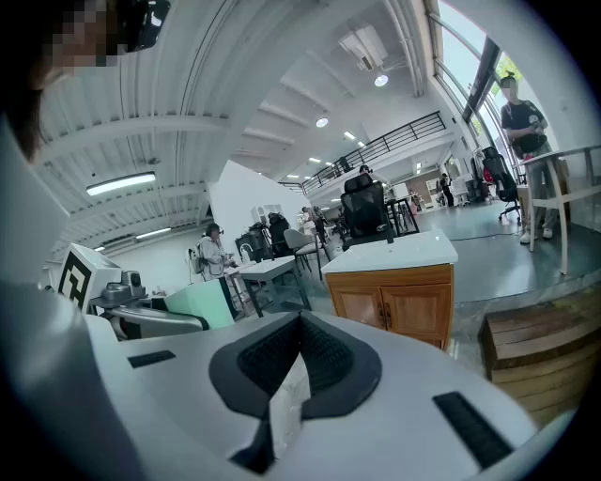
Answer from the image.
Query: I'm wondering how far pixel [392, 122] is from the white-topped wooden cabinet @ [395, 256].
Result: 6.80 meters.
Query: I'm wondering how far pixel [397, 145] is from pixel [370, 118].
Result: 1.66 meters.
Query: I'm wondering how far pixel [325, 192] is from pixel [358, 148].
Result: 2.53 meters.
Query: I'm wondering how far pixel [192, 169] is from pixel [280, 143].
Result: 5.40 meters.
